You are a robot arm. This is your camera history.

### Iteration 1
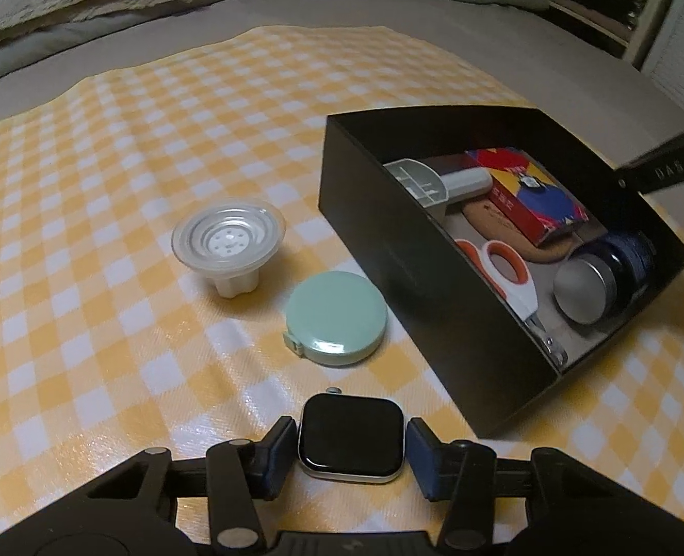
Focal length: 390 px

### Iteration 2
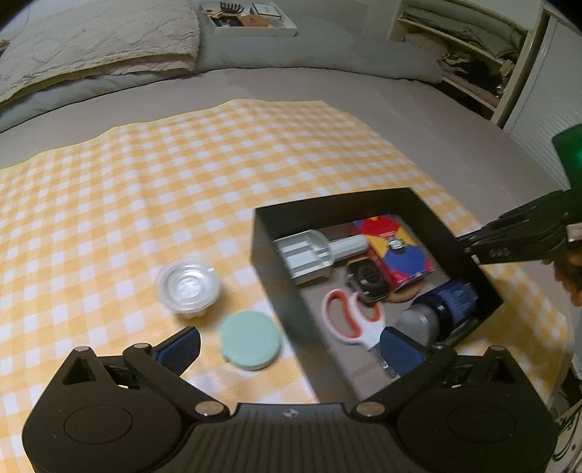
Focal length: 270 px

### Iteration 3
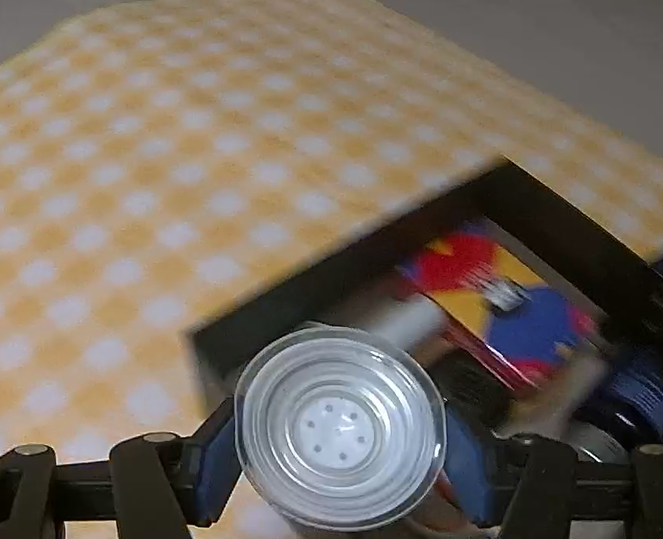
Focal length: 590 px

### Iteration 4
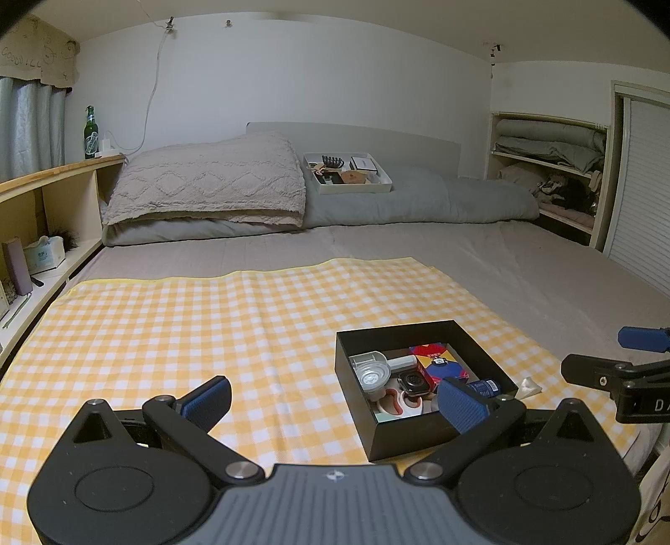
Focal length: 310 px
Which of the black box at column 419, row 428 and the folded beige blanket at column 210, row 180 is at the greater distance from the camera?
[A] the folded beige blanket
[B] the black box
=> [A] the folded beige blanket
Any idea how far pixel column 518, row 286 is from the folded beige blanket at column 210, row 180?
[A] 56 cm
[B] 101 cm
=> [B] 101 cm
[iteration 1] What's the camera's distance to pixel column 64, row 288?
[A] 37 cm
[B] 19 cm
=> [B] 19 cm
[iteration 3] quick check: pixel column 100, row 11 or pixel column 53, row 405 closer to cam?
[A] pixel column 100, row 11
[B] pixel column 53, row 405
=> [B] pixel column 53, row 405
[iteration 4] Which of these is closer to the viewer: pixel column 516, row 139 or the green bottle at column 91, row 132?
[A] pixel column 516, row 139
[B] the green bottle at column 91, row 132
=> [B] the green bottle at column 91, row 132
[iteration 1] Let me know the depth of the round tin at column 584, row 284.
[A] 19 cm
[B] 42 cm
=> [A] 19 cm
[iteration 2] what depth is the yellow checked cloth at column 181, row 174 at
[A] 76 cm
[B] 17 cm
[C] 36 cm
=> [C] 36 cm
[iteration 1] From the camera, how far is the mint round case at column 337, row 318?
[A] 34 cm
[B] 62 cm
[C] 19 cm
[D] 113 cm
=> [C] 19 cm
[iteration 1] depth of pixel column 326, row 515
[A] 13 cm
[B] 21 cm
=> [A] 13 cm
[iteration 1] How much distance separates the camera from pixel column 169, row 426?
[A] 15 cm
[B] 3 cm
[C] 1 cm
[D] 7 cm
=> [A] 15 cm
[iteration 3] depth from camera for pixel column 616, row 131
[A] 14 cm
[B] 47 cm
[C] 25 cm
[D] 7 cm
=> [B] 47 cm
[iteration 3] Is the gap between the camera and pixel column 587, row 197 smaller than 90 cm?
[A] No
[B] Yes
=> [B] Yes
